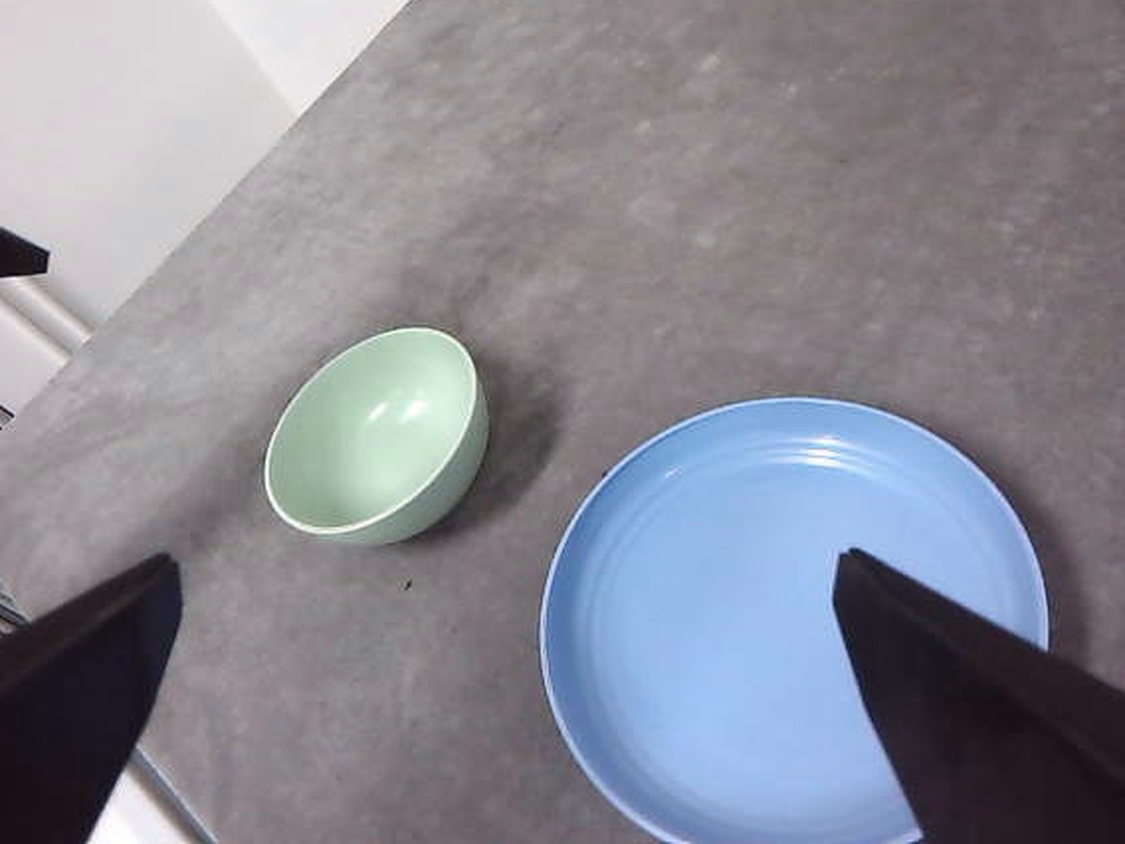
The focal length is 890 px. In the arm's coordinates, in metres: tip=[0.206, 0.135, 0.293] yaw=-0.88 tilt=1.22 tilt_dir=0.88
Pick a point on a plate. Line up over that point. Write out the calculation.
Plate: at (791, 617)
Going straight down, the gripper lands: below the picture
Gap right in the picture: about 0.001 m
Gap up in the picture: about 0.129 m
Picture right, in the arm's axes = (cos(yaw), sin(yaw)) = (cos(-0.88), sin(-0.88)) = (0.637, -0.771)
Picture up, in the arm's axes = (-sin(yaw), cos(yaw)) = (0.771, 0.637)
Move = gap right * picture right + gap up * picture up = 0.001 * (0.637, -0.771) + 0.129 * (0.771, 0.637) = (0.100, 0.081) m
New position = tip + move = (0.206, 0.135) + (0.100, 0.081) = (0.306, 0.216) m
Distance to move = sqrt(0.100^2 + 0.081^2) = 0.129 m
Already lined up (within 0.02 m)? 0.129 >= 0.02, so no
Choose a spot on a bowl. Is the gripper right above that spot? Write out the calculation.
Bowl: at (377, 434)
Going straight down, the gripper lands: below the picture
Gap right in the picture: about -0.217 m
Gap up in the picture: about 0.307 m
Picture right, in the arm's axes = (cos(yaw), sin(yaw)) = (cos(-0.88), sin(-0.88)) = (0.637, -0.771)
Picture up, in the arm's axes = (-sin(yaw), cos(yaw)) = (0.771, 0.637)
Move = gap right * picture right + gap up * picture up = -0.217 * (0.637, -0.771) + 0.307 * (0.771, 0.637) = (0.098, 0.363) m
New position = tip + move = (0.206, 0.135) + (0.098, 0.363) = (0.304, 0.498) m
Distance to move = sqrt(0.098^2 + 0.363^2) = 0.376 m
Lined up (within 0.02 m)? 0.376 >= 0.02, so no
